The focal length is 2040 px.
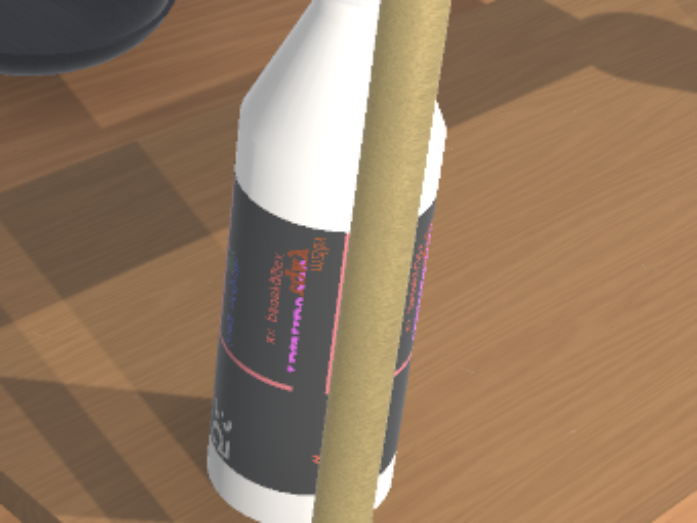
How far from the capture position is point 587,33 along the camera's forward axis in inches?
38.44

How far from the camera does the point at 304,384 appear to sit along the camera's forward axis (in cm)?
63.5

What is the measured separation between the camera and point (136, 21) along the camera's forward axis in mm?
942

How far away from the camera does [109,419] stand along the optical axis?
0.705 metres

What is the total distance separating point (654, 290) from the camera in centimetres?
80.3

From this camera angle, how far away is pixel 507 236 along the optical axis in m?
0.823

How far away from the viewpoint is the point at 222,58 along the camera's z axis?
0.946 metres
